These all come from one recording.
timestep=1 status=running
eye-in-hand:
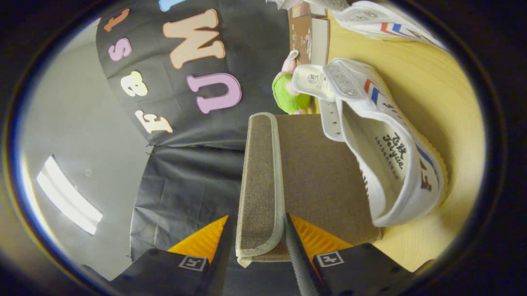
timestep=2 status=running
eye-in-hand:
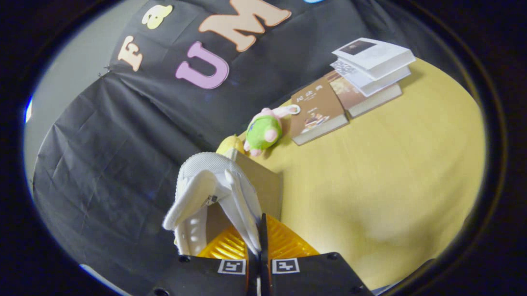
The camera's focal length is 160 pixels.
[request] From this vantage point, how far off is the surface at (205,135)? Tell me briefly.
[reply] Roughly 45.6 inches from the viewpoint.
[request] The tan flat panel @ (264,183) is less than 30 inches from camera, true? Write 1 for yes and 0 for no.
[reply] 1
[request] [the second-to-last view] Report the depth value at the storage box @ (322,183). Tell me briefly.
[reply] It's roughly 6.7 inches from the lens.
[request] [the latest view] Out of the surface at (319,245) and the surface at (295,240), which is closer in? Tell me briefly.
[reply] The surface at (295,240) sits closer.
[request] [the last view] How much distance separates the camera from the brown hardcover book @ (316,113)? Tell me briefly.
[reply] It's about 16.3 inches away.
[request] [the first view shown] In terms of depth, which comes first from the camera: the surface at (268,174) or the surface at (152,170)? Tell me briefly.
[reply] Going with the surface at (268,174).
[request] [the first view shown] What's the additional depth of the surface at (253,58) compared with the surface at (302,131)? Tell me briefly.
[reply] I'd say 17.5 inches.
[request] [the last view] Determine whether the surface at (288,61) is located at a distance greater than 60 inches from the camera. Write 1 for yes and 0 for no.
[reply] 0
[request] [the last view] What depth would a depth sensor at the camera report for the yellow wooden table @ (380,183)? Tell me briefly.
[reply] Maybe 8.7 inches.
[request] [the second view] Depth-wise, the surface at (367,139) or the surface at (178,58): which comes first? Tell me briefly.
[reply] I'd say the surface at (367,139).
